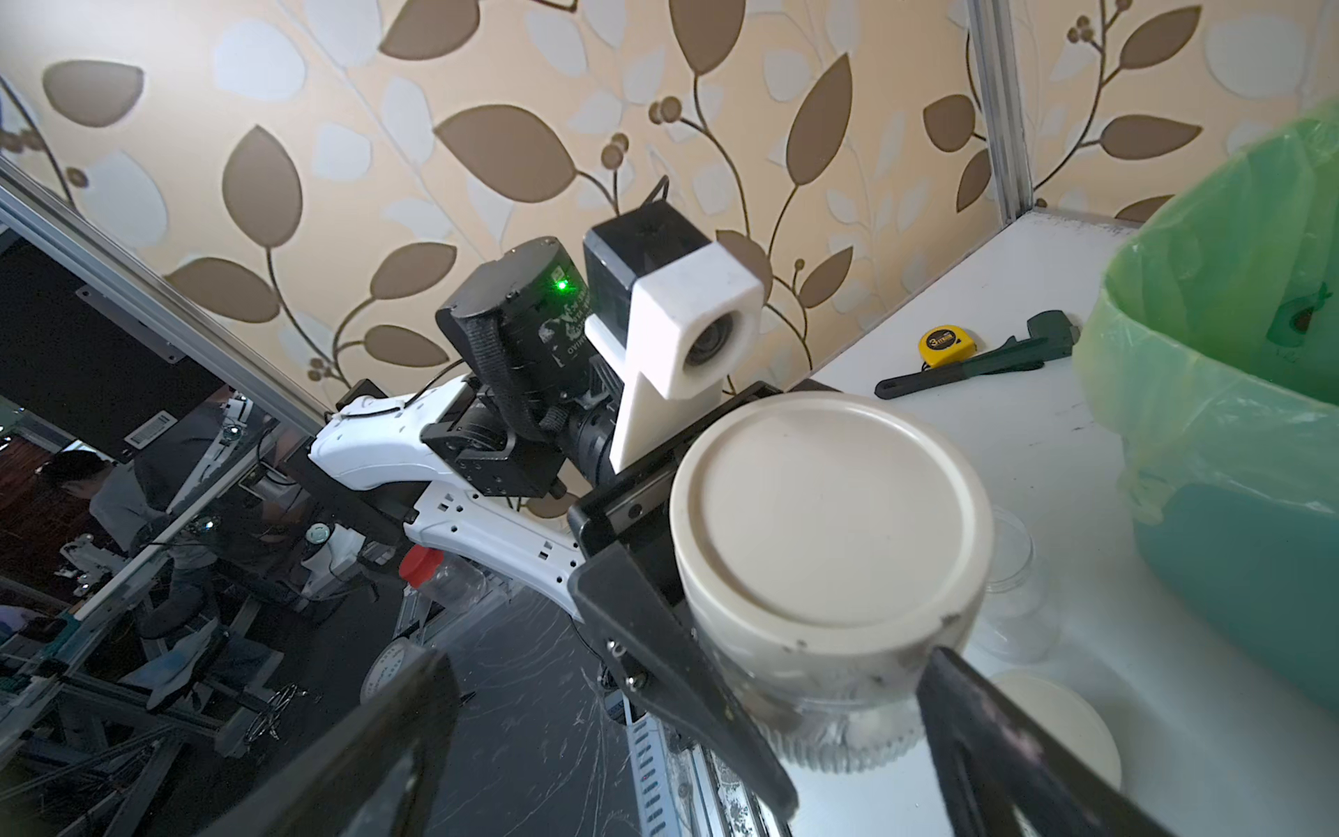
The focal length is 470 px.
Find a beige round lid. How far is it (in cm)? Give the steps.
Location: (830, 510)
Opposite edges: (673, 534), (992, 532)
Apparent span = √((992 - 673)² + (534 - 532)²) = 319 px
Actual span ≈ 7.9 cm
Distance from the camera = focal length · actual span / apparent span = 470 · 7.9 / 319 = 11.6 cm
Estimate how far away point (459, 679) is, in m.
0.746
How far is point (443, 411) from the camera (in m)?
0.319
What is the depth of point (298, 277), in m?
0.583
